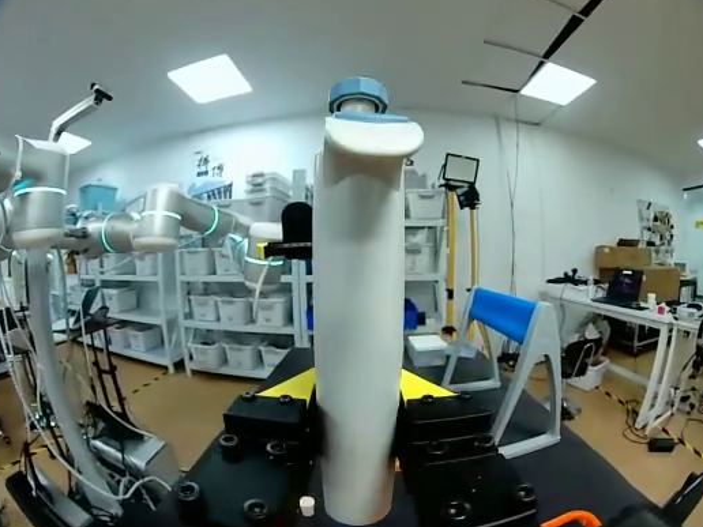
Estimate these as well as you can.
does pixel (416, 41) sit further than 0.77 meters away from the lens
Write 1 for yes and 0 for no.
1

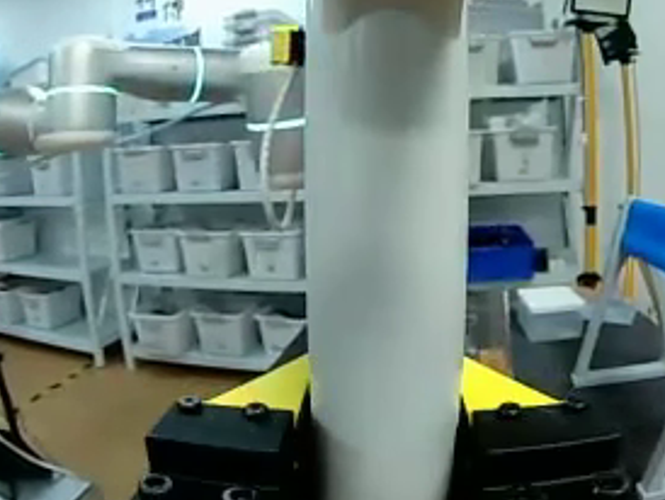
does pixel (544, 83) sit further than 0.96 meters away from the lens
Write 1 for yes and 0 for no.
1

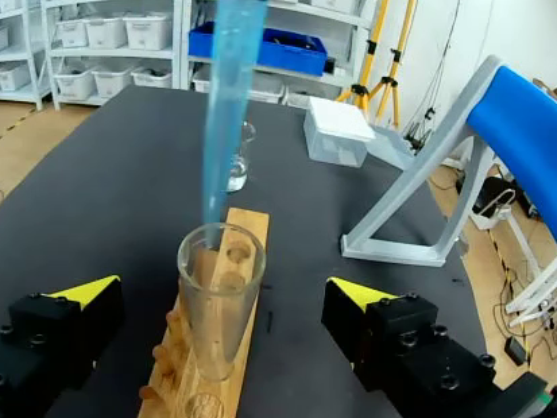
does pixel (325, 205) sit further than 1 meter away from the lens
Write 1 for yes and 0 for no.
0

